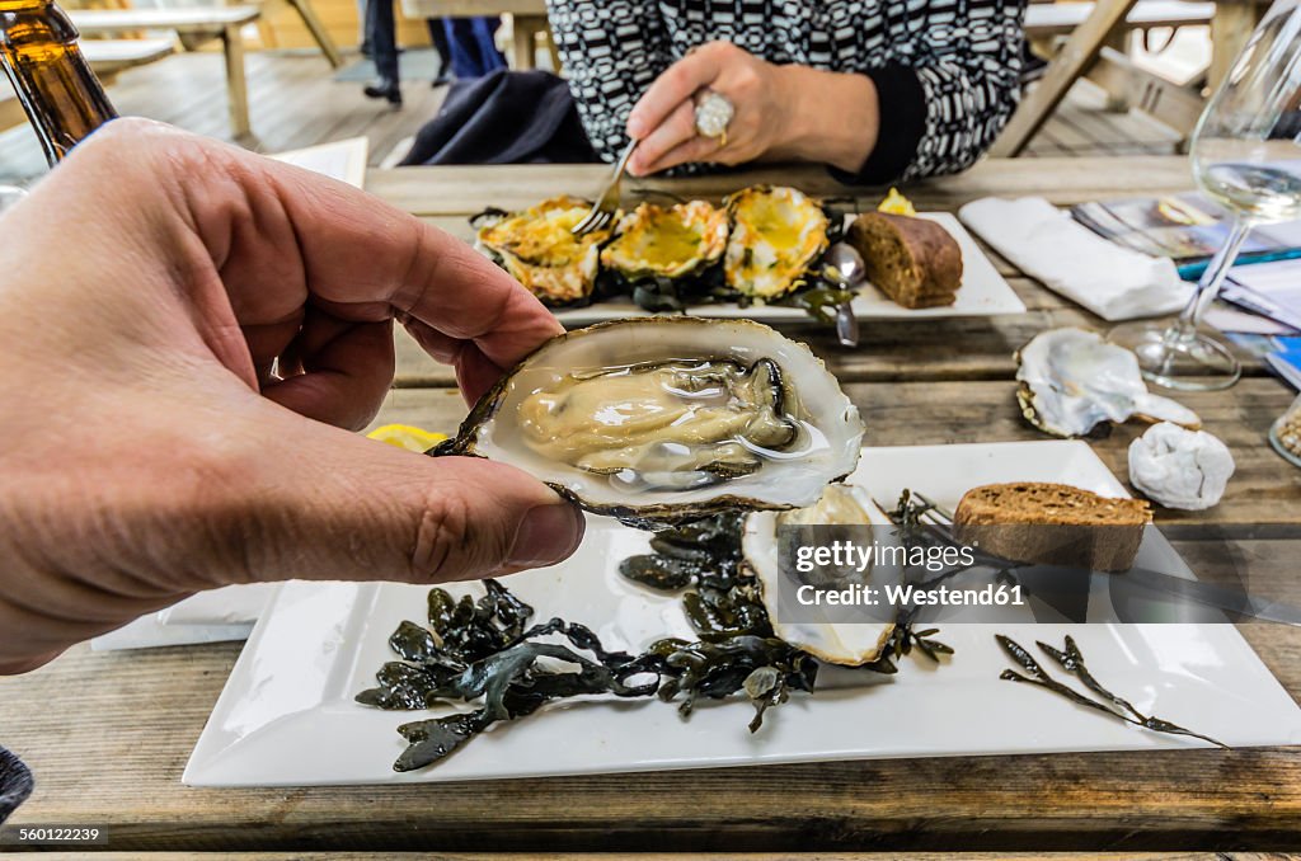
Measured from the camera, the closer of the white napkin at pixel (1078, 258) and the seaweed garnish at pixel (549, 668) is the seaweed garnish.
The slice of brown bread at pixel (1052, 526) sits 35 cm from the camera.
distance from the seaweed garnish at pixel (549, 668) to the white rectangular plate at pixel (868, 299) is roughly 28 cm
